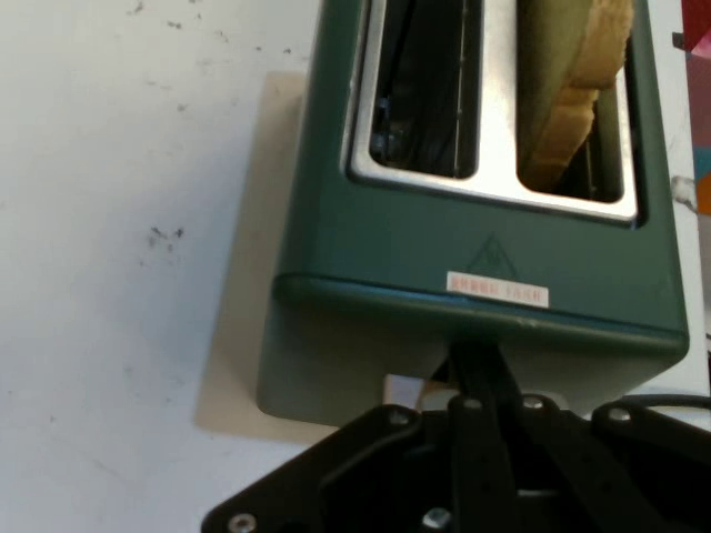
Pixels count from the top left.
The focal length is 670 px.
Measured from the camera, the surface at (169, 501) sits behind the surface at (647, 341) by 11.1 cm.
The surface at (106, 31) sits 41.7 cm from the camera.
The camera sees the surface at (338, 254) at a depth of 19.2 cm.
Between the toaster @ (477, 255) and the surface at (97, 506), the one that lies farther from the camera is the surface at (97, 506).
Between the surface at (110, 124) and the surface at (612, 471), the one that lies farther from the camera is the surface at (110, 124).
